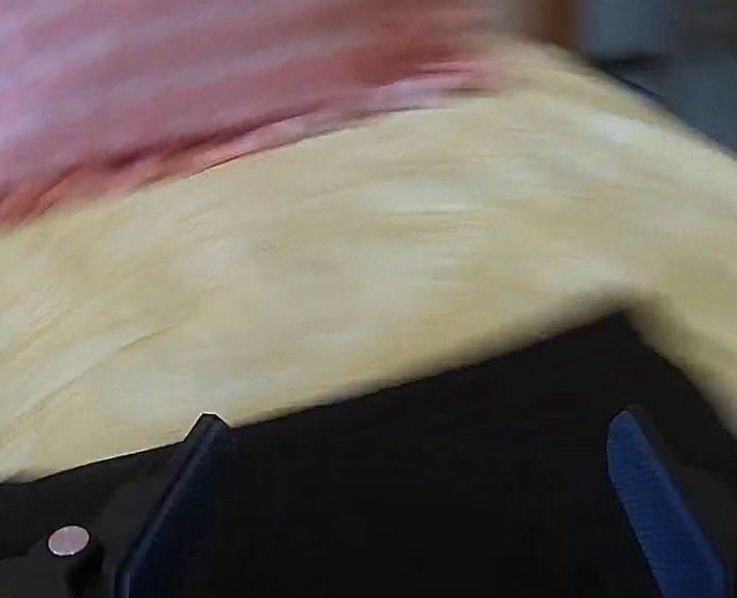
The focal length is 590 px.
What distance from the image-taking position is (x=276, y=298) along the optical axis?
10.12 inches

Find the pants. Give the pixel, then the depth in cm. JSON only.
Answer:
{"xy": [425, 597], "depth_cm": 14.6}

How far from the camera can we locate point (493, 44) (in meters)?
0.460

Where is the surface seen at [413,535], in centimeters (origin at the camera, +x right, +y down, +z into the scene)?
(1.2, 7.0, 16.3)

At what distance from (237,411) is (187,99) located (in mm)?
242

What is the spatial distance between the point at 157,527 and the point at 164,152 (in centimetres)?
34.7

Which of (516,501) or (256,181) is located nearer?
(516,501)

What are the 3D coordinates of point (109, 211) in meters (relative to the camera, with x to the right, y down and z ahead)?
(-0.167, -0.054, 0.348)

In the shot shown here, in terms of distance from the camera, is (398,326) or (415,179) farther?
(415,179)

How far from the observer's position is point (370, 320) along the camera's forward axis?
0.237 meters

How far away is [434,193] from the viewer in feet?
0.984

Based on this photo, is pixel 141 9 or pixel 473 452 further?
pixel 141 9

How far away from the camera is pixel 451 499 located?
0.170 m

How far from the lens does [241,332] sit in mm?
243

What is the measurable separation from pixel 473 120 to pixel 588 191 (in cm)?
10.4

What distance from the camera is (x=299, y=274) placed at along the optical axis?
0.879 ft

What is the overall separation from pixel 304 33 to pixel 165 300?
0.208m

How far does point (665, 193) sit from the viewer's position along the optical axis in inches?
10.73
